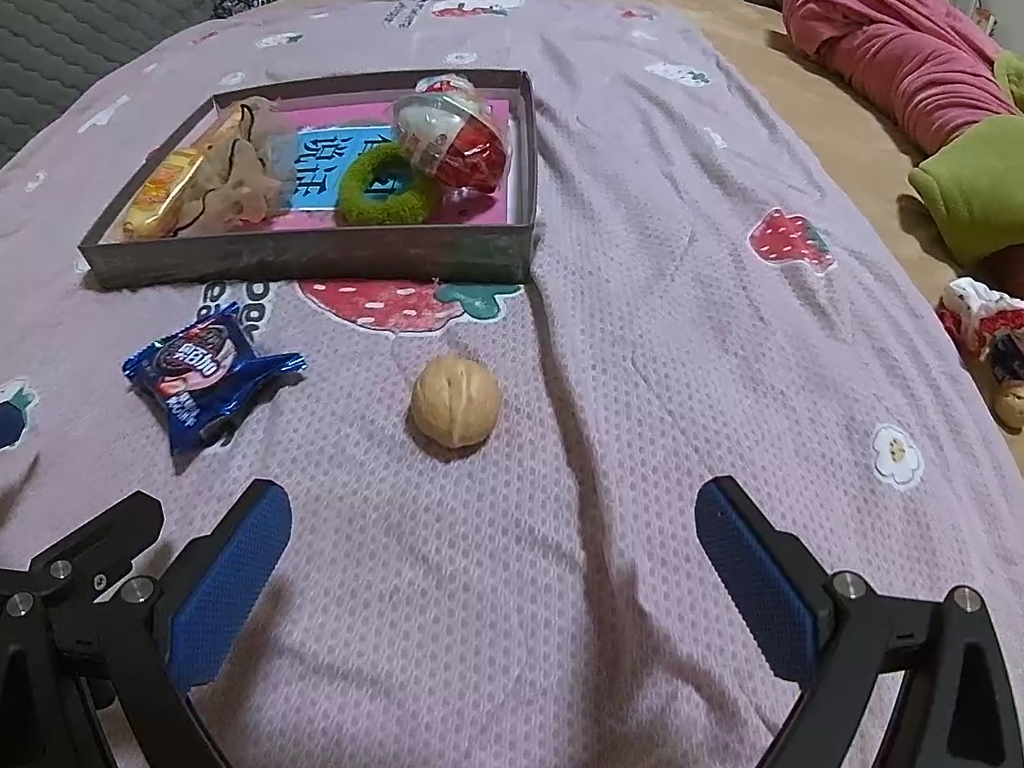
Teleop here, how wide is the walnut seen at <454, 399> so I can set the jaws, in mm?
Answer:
33 mm or so.
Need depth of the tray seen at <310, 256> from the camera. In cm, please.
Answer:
Roughly 24.5 cm.
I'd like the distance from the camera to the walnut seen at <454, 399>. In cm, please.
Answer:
16.8 cm from the camera.
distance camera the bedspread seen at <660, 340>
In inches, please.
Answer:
Looks like 8.5 in.
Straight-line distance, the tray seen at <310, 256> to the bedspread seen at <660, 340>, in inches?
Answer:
~7.1 in
